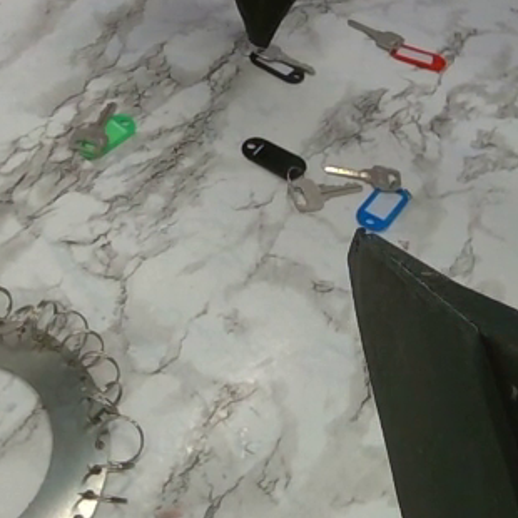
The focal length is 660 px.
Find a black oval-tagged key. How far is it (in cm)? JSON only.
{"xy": [274, 159], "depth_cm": 45.2}
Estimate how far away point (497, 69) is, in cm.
56.1
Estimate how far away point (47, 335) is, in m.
0.35
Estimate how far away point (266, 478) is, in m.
0.32
